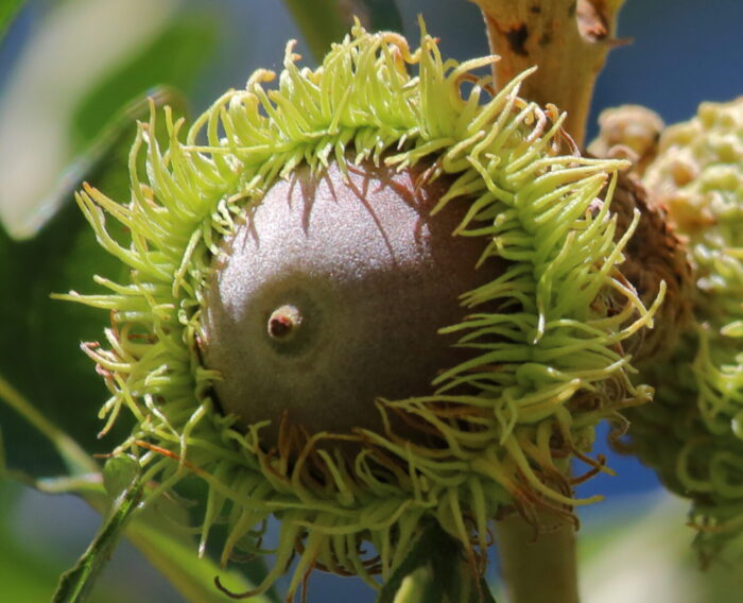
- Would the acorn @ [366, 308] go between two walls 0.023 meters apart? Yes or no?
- No.
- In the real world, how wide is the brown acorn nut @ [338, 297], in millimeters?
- Close to 25 millimeters.
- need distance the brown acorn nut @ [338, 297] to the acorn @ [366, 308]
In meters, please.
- Approximately 0.003 meters.
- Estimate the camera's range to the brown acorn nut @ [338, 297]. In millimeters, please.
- Its depth is about 149 millimeters.
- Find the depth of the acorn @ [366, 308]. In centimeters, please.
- It's about 14.8 centimeters away.
